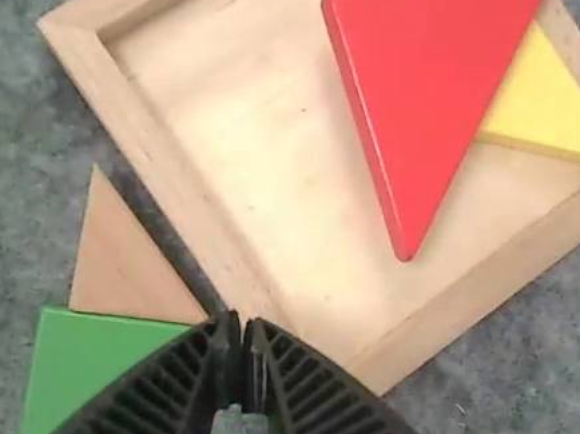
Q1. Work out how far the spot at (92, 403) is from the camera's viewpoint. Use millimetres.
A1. 96 millimetres

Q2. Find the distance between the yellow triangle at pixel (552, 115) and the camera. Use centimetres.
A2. 17.7 centimetres

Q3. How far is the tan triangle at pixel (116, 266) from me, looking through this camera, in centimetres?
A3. 15.1 centimetres

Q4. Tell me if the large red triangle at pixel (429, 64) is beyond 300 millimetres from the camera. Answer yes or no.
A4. No

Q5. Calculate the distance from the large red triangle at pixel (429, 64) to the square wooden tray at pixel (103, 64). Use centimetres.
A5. 8.5 centimetres

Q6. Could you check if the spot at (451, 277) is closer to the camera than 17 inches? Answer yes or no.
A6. Yes

